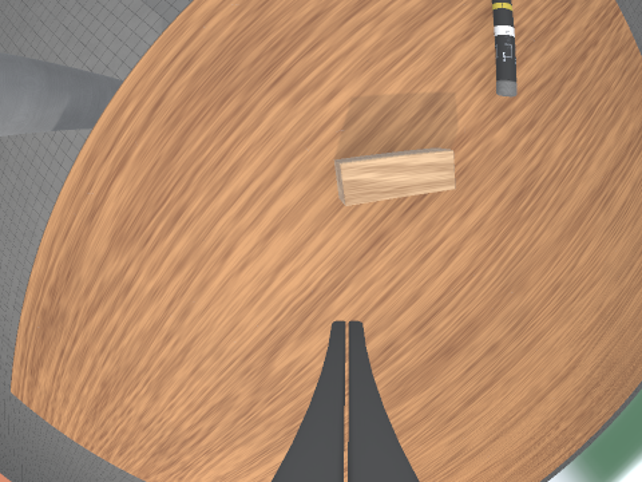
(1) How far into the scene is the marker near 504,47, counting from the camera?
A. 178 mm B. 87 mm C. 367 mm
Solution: A
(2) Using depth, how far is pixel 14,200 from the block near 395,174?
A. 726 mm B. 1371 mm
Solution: B
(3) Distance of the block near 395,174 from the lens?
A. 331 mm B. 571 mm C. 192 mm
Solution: C
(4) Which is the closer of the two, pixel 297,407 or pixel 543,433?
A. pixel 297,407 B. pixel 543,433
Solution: A
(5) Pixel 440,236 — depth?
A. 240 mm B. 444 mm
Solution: A
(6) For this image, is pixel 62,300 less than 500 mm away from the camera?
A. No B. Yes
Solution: B
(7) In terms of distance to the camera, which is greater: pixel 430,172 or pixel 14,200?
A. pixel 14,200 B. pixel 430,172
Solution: A
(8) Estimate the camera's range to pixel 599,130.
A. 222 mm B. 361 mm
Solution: A
